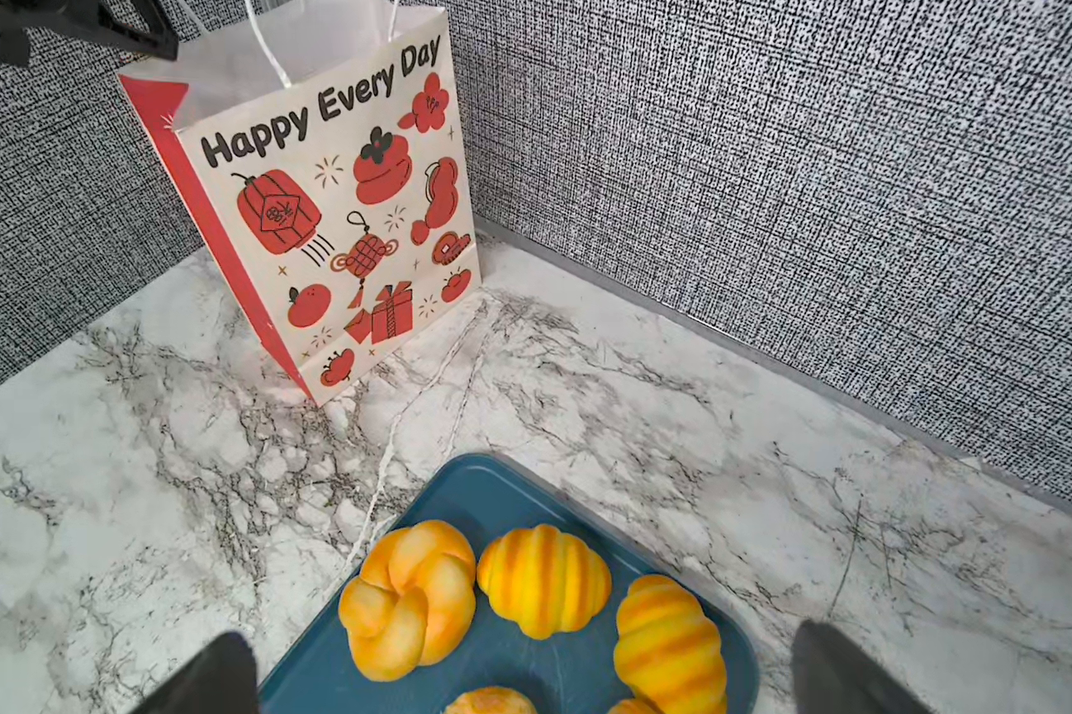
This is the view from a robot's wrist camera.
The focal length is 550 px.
Prompt: With the camera at the origin and axes x right, y down, z forward, what are the coordinates of the round bun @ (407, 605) in inches?
Response: (-3.0, 6.2, 14.6)

